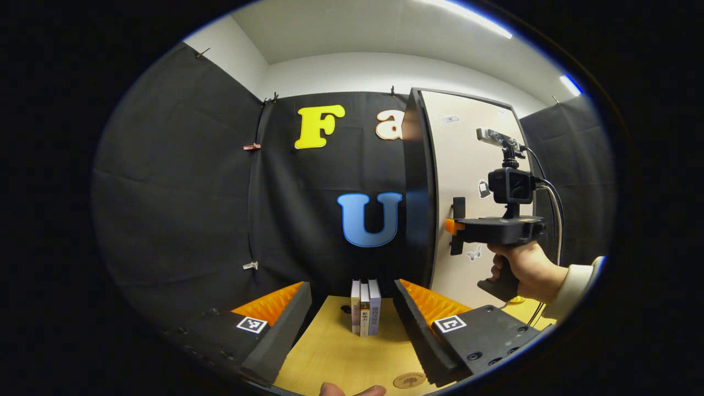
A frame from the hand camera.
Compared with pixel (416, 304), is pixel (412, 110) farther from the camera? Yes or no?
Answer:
Yes
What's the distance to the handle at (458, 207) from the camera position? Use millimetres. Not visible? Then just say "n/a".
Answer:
The handle at (458, 207) sits about 344 millimetres away.
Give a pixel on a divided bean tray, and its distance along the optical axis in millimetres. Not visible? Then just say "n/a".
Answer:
n/a
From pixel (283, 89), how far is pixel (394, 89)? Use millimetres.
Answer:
I get 761 millimetres.
